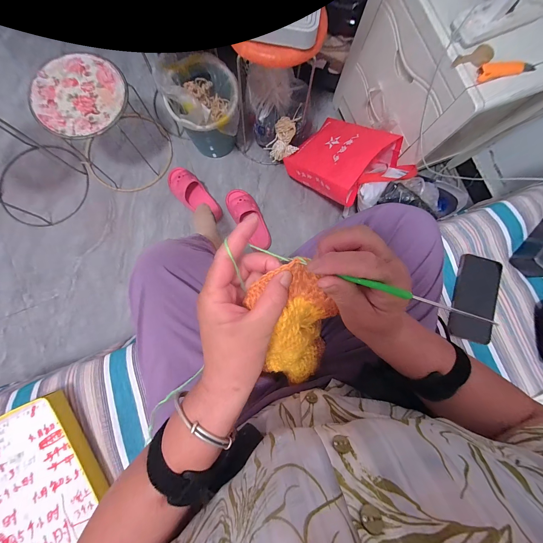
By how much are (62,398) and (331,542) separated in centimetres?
48.4

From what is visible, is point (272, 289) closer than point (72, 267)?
Yes

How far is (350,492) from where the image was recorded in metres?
0.150

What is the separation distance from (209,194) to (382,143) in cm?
69.2

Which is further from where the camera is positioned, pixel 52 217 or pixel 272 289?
pixel 52 217

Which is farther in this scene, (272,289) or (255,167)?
(255,167)

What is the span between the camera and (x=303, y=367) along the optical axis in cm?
30.9

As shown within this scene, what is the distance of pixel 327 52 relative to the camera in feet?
3.206

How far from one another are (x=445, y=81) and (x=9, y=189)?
5.493 feet

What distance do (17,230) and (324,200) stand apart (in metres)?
1.332

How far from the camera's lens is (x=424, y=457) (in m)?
0.161

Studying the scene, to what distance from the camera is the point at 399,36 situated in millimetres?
729

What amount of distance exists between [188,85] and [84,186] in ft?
2.102

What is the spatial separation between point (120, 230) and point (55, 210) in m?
0.320

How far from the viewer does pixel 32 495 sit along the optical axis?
1.317 feet

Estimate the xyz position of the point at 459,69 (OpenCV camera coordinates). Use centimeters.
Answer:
(49.2, -52.9, 61.8)

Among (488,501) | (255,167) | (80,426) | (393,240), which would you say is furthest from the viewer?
(255,167)

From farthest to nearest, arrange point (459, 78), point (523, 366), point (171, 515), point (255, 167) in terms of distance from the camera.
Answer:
point (255, 167), point (459, 78), point (523, 366), point (171, 515)

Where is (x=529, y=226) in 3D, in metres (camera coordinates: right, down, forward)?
(0.539, -0.094, 0.492)

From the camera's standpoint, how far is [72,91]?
31.27 inches

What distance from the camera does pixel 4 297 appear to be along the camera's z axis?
98.1cm

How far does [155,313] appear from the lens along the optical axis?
0.325 meters

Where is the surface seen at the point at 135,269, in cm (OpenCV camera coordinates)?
(-19.4, -0.3, 33.8)
